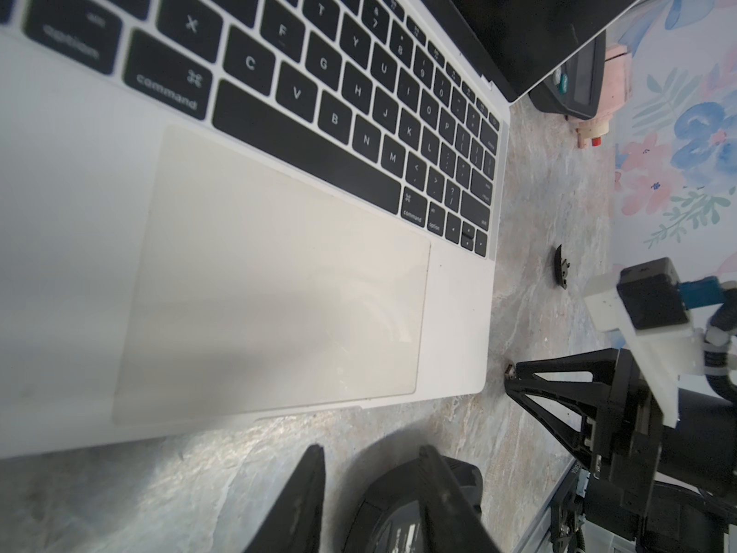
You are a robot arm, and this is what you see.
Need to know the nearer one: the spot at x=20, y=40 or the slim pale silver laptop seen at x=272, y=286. the spot at x=20, y=40
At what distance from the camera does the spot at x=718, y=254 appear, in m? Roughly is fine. 0.53 m
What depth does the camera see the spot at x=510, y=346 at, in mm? 286 mm
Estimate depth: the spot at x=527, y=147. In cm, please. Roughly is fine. 31 cm
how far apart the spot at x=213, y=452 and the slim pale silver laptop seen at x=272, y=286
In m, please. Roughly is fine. 0.06 m
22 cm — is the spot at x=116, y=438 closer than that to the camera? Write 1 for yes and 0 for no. 1
